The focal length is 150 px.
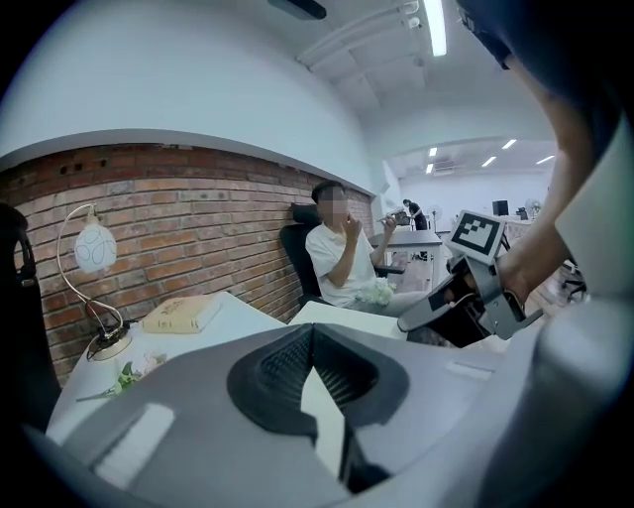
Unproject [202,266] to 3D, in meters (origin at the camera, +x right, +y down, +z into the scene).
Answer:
(-0.488, 0.067, 0.573)

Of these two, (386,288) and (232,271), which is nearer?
(386,288)

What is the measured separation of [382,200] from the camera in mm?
2549

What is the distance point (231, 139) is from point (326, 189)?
0.542 metres

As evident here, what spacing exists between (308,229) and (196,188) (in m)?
0.667

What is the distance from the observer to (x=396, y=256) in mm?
3406

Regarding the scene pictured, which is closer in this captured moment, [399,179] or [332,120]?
[332,120]

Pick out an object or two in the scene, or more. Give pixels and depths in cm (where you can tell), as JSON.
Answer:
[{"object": "lamp", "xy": [94, 249]}, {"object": "closed book", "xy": [183, 313], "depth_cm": 32.9}, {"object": "white sheet", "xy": [319, 418]}]

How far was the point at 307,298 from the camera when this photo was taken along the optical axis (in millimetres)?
673

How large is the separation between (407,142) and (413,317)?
3.110 m

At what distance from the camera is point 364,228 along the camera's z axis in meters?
2.211

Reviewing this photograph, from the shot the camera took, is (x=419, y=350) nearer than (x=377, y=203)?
Yes

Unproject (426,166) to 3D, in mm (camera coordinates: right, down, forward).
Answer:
(4100, -3078, 4210)

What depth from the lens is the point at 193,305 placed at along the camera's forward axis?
14.71 inches

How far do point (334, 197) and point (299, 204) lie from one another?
37.7cm

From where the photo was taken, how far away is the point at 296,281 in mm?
1030

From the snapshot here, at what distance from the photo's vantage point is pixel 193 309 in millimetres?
352

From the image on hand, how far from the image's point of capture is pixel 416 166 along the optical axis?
438.5 cm
